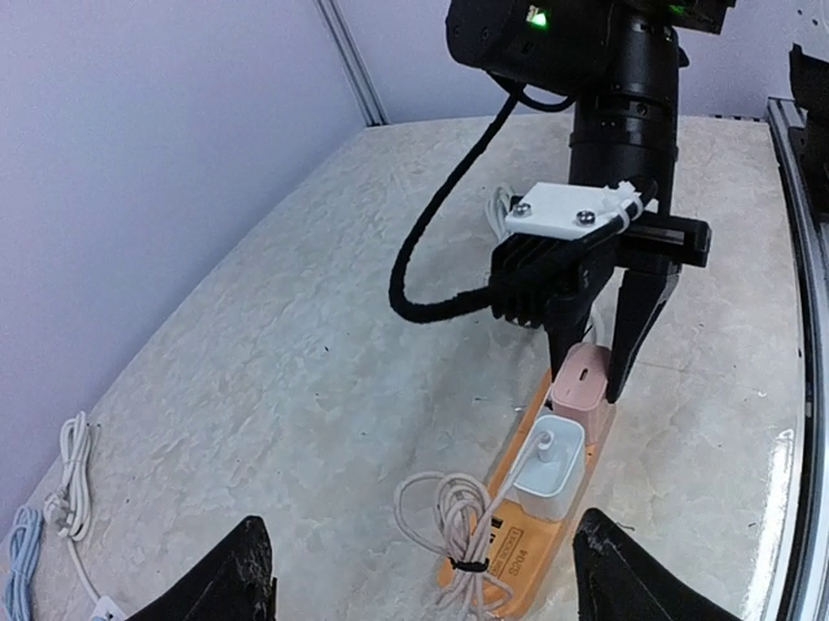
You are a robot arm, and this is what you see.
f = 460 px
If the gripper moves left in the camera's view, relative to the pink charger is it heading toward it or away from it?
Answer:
Away from it
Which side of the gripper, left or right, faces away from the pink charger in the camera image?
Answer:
Left
